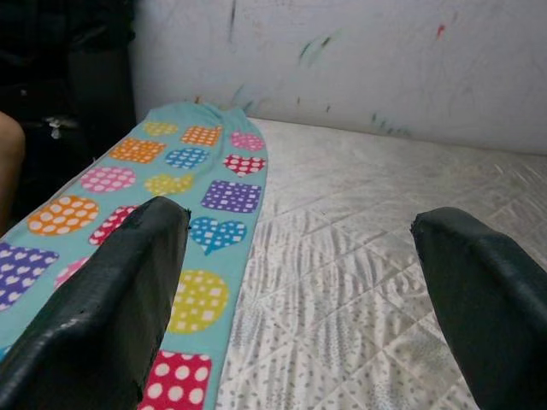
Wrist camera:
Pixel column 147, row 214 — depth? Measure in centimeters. 8.2 centimeters.
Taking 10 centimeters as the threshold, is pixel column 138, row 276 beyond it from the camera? Nope.
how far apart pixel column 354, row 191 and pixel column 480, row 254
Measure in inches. 34.8 inches.
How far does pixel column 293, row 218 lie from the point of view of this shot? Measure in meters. 0.804 meters.
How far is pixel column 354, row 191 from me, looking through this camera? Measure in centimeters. 93.8 centimeters.
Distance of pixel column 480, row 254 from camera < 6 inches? Yep.
